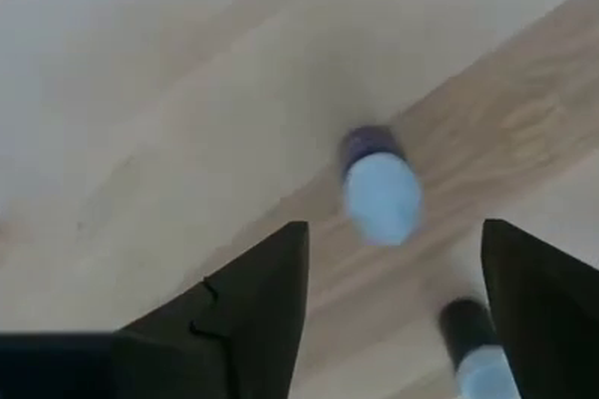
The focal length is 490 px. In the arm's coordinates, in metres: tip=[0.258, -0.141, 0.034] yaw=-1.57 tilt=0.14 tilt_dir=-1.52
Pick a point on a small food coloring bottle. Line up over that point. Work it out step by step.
Small food coloring bottle: at (380, 185)
Where the gripper would land: (399, 242)
Error right in the image ≈ -0.003 m
Error up in the image ≈ 0.011 m
Image right, in the arm's axes = (cos(yaw), sin(yaw)) = (cos(-1.57), sin(-1.57)) = (0.001, -1.000)
Image up, in the arm's axes = (-sin(yaw), cos(yaw)) = (1.000, 0.001)
Move = error right * image right + error up * image up = -0.003 * (0.001, -1.000) + 0.011 * (1.000, 0.001) = (0.011, 0.003) m
Goal = tip + move = (0.258, -0.141) + (0.011, 0.003) = (0.269, -0.138) m
Distance to move = sqrt(0.011^2 + 0.003^2) = 0.011 m
Lined up already (within 0.02 m)? 0.011 < 0.02, so yes
